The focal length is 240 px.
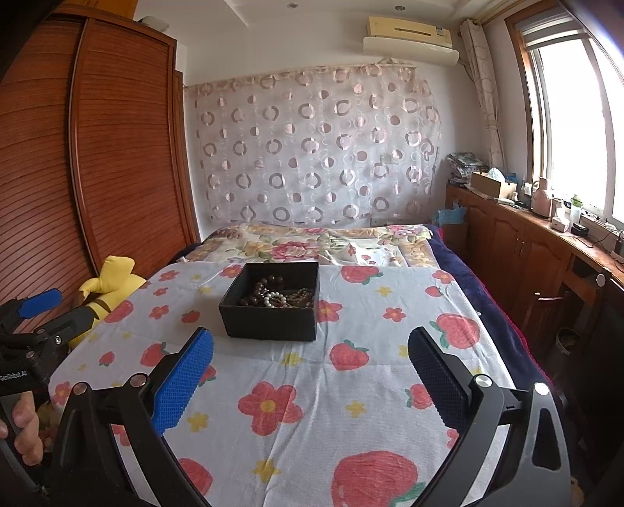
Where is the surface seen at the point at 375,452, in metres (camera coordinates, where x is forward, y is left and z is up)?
(0.163, -0.059, -0.174)

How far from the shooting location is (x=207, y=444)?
0.171 meters

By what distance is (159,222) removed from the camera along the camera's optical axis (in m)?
1.076

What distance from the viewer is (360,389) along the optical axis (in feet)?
0.769

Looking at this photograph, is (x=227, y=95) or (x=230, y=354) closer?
(x=230, y=354)

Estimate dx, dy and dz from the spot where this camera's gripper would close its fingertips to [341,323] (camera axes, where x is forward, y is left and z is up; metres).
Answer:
(0.207, -0.042, -0.051)

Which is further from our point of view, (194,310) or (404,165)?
(404,165)

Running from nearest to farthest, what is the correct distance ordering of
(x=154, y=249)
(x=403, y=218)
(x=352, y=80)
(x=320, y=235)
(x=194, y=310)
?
(x=194, y=310) → (x=154, y=249) → (x=320, y=235) → (x=352, y=80) → (x=403, y=218)

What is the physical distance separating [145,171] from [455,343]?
1.333m

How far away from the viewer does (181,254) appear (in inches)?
48.61

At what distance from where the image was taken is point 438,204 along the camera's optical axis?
2.007 metres

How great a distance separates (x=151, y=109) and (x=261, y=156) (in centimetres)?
121.3

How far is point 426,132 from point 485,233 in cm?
103.0

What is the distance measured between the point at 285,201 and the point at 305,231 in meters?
0.782

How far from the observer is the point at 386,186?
199.9 centimetres

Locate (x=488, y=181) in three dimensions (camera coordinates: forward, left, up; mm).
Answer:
(1305, -1267, 580)

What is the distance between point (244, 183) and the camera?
6.911 ft

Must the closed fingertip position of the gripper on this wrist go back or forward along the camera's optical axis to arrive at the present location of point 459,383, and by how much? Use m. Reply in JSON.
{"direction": "back", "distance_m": 0.068}

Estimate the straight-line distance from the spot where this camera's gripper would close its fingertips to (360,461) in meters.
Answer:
0.150

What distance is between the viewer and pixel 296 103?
174.6cm

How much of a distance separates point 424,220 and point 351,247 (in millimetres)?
1342

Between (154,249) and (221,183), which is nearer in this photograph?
(154,249)

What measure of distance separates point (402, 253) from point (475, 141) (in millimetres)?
1660

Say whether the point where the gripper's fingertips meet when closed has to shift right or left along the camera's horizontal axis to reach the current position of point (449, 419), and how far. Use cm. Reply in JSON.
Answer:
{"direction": "right", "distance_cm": 4.6}

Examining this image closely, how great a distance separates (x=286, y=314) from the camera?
28.9cm

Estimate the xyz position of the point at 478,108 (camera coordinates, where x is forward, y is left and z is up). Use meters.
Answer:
(1.507, -1.596, 1.470)

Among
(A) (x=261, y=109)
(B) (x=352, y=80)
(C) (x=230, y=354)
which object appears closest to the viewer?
(C) (x=230, y=354)
